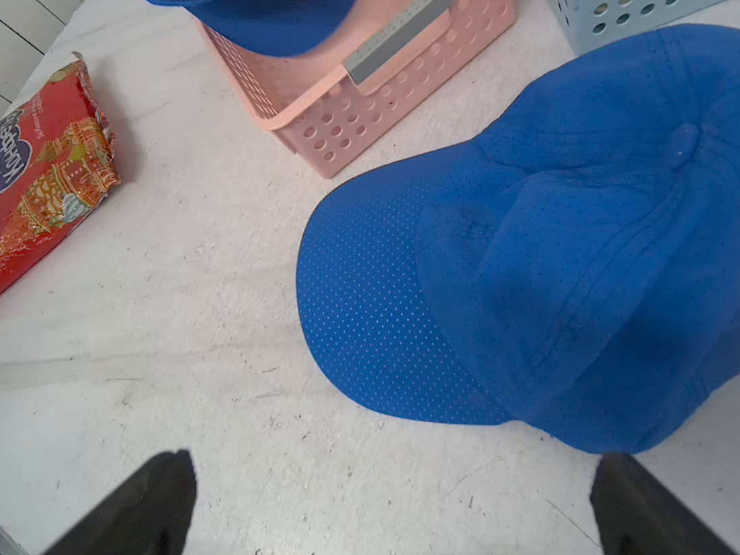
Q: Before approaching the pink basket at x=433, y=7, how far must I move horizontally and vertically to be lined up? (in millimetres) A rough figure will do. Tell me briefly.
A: Roughly 24 millimetres right and 73 millimetres up.
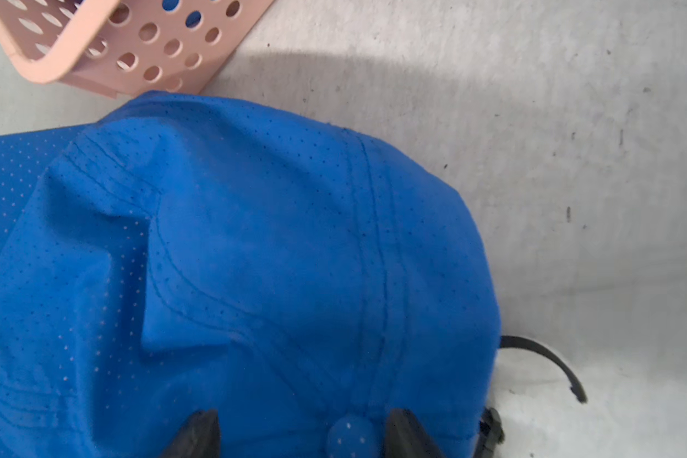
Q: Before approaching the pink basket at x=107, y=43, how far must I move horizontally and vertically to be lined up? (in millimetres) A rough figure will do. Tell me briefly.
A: Roughly 73 millimetres left and 81 millimetres up.
